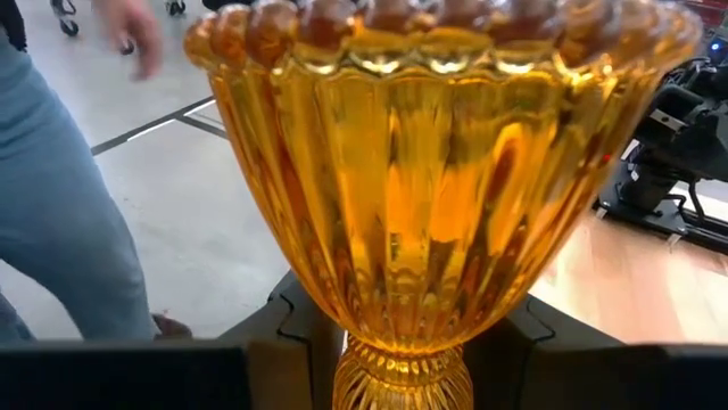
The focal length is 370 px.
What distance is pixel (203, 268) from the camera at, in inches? Around 56.3 in.
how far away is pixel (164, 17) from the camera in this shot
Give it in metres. 3.655 m from the camera.
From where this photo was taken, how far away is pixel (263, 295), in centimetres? It's about 137.3 cm away.
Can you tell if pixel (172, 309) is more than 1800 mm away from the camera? no
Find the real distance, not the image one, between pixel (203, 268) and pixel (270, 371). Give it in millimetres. ~1534 mm
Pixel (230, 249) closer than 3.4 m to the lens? yes
